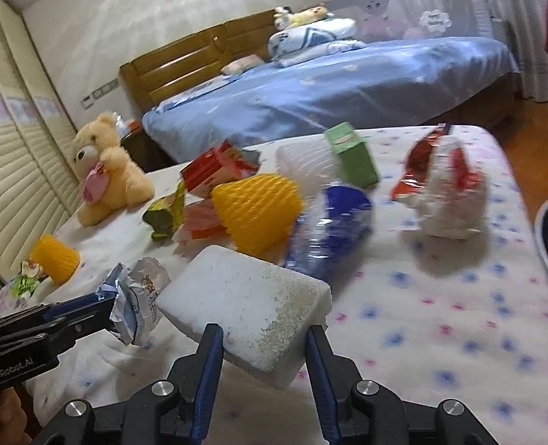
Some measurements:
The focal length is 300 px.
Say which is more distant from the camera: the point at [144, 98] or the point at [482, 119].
the point at [144, 98]

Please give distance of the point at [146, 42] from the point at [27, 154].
approx. 1.73 m

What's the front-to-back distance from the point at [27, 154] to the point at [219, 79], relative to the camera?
approx. 1.31 m

